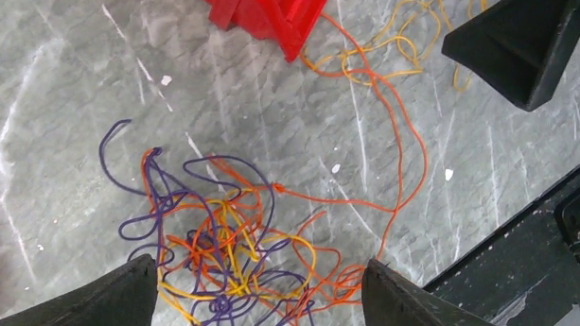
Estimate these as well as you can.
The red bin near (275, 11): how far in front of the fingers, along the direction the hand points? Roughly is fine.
Around 0.16 metres.
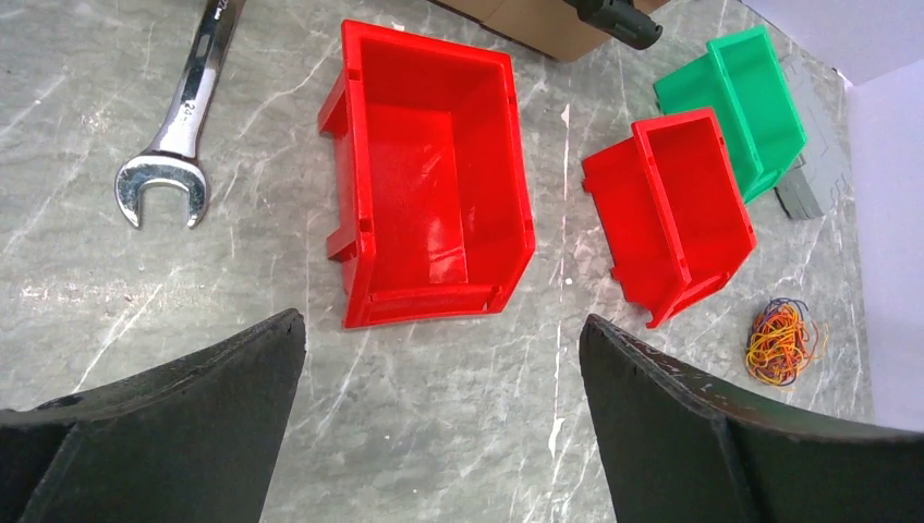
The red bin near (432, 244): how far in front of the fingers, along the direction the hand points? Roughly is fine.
Around 0.16 metres.
